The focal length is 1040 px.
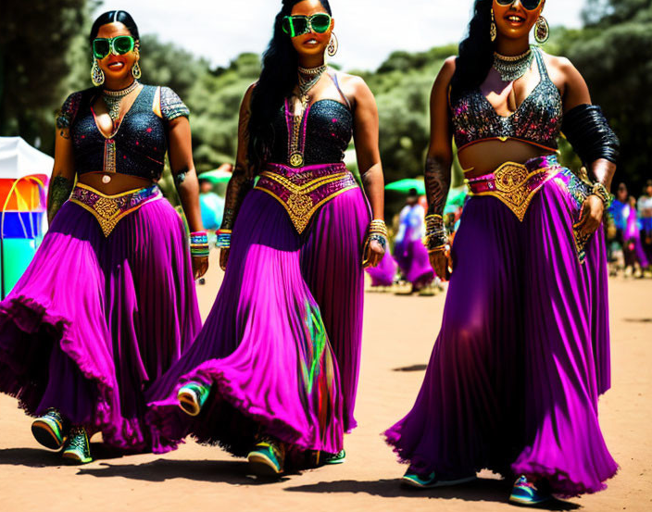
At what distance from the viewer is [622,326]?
1433 centimetres

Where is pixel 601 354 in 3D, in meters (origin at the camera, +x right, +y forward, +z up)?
(1.27, 4.83, -0.45)

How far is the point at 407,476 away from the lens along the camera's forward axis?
489 cm

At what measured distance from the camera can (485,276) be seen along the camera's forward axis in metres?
4.77

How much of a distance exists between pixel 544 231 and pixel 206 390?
69.0 inches

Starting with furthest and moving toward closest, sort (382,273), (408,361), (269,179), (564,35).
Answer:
1. (564,35)
2. (382,273)
3. (408,361)
4. (269,179)

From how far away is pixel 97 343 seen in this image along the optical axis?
5584 millimetres

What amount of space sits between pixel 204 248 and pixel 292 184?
0.85 m

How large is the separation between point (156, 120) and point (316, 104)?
0.99m

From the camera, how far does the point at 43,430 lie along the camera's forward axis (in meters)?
5.39

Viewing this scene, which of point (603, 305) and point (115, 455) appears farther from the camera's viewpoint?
point (115, 455)

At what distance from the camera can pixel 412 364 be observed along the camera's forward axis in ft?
34.9

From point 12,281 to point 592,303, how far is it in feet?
30.1

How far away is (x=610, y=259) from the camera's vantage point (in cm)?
3024

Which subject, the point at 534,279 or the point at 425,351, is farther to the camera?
the point at 425,351

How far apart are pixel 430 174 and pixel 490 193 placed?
1.24ft

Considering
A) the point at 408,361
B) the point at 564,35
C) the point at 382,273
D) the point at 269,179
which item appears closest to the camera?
the point at 269,179

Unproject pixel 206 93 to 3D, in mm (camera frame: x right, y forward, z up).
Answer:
(-7059, 61293, 9614)

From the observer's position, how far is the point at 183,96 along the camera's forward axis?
55182 millimetres

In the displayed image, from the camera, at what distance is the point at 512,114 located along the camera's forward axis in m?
4.87

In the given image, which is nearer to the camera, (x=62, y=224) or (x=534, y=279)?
(x=534, y=279)

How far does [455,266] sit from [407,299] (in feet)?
48.0

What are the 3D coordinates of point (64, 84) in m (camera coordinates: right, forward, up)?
(-7.70, 30.30, 5.04)
